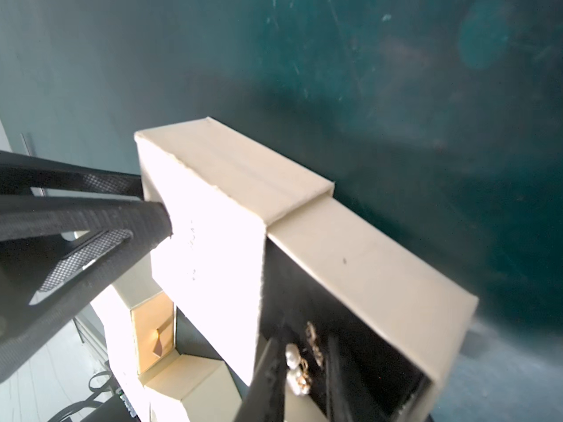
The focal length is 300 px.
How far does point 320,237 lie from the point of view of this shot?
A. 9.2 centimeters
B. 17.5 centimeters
A.
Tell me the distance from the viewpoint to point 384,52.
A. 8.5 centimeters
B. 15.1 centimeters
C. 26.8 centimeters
A.
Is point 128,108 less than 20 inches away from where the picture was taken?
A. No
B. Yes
B.
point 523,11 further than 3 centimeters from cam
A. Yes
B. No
A.
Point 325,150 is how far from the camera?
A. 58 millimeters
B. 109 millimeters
B.
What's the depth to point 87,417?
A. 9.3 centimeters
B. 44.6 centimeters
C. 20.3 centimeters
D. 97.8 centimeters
B.
